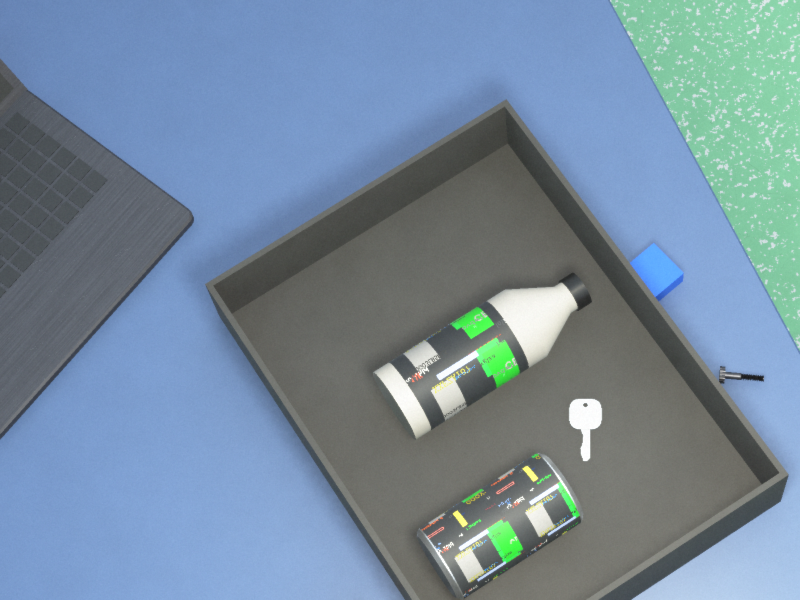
**From where this photo was taken, how far away is the key near (585, 421)?
1. 1.23 m 2. 1.76 m**
2

**Let me check the distance from the block near (657, 271) to the bolt near (737, 376).
1. 0.03 m 2. 0.06 m 3. 0.22 m 4. 0.11 m**
4

**For this image, determine the depth of the bolt near (737, 376).
1. 1.76 m 2. 0.49 m 3. 0.93 m 4. 3.33 m**
1

**depth of the block near (657, 271)
1. 2.55 m 2. 3.62 m 3. 1.79 m 4. 5.15 m**
3

**how far the spot at (73, 205) from the bottle near (477, 353)
1. 0.40 m 2. 0.25 m**
1

**Estimate the camera's range to the bottle near (477, 353).
1. 0.91 m 2. 1.72 m**
2

**Find the distance between the spot at (355, 155) and the camera.
1. 0.91 m 2. 1.87 m 3. 3.87 m**
2

